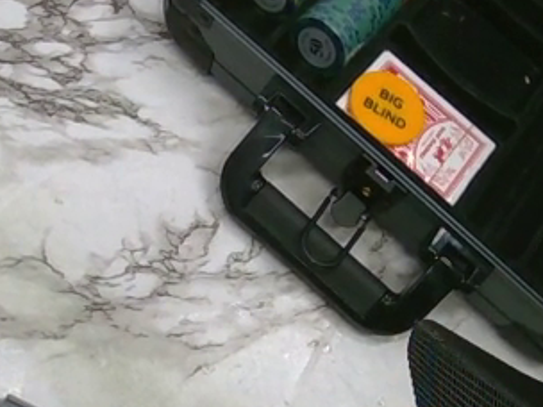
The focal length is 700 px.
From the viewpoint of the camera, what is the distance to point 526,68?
506mm

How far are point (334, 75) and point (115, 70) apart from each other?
13.0 centimetres

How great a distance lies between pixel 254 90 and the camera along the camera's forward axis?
1.312ft

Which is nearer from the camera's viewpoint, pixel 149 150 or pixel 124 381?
pixel 124 381

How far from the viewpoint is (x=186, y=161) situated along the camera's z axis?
39.6cm

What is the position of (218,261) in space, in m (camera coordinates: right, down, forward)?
(-0.029, 0.032, 0.379)

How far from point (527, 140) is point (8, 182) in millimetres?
320

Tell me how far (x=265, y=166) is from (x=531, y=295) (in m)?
0.162

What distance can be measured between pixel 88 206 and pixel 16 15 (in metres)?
0.123

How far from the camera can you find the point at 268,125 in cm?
38.1

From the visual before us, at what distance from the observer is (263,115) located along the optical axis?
38.4cm

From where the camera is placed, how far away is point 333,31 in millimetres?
408

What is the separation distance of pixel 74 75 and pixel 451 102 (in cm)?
23.4

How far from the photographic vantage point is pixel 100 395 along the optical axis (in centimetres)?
33.0

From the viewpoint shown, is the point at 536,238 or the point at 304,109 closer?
the point at 304,109

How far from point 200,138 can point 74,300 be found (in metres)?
0.121

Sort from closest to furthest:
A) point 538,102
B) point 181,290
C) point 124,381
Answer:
1. point 124,381
2. point 181,290
3. point 538,102

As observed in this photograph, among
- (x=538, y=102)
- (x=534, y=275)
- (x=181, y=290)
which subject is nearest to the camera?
(x=181, y=290)

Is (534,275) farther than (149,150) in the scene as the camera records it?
Yes

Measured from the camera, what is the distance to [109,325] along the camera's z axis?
1.129ft

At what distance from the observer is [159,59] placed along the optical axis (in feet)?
1.370

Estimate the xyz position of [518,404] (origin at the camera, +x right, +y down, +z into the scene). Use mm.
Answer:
(34, 28, 97)

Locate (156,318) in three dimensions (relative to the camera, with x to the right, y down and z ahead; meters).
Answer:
(-0.059, 0.059, 0.354)
